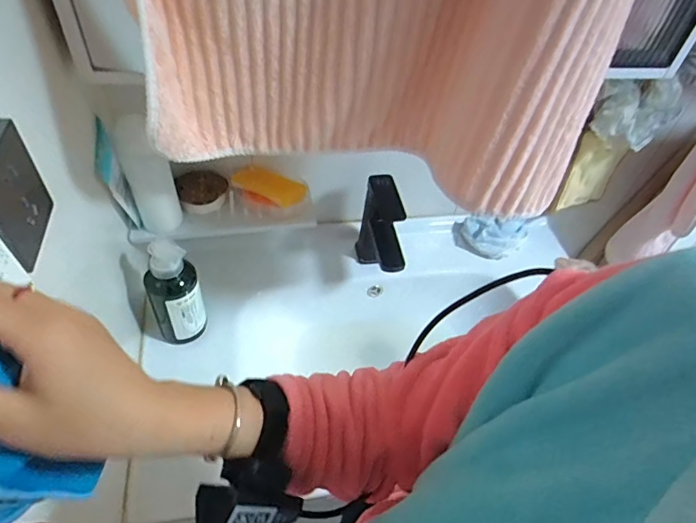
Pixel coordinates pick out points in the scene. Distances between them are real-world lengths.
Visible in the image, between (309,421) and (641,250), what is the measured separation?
901 millimetres

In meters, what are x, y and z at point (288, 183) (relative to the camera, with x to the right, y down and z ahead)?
(-0.097, -0.127, 0.764)

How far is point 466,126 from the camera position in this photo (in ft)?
1.691

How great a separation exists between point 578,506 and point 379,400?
179mm

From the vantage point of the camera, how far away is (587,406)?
0.701 feet

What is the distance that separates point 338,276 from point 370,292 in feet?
0.230

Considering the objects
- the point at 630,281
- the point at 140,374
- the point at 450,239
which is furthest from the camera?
the point at 450,239

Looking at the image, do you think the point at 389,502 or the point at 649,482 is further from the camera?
the point at 389,502

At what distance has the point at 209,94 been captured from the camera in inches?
19.30

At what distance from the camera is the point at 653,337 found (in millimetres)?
207

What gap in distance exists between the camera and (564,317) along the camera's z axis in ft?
0.804

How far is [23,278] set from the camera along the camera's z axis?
1.141 ft

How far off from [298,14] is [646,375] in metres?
0.400

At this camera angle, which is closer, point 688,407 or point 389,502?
point 688,407

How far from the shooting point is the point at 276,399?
1.067ft

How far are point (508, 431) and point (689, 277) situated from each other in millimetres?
111

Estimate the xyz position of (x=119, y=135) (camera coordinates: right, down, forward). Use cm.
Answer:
(-29.6, -16.3, 61.0)

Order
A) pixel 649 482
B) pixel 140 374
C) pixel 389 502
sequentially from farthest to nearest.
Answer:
pixel 389 502 > pixel 140 374 > pixel 649 482

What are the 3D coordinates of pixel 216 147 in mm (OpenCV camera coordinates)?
(-146, -126, 521)

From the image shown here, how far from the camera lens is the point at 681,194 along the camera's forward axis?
869mm

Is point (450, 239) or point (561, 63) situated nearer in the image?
point (561, 63)

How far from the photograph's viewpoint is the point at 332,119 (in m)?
0.507

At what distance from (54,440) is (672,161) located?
113.5 cm
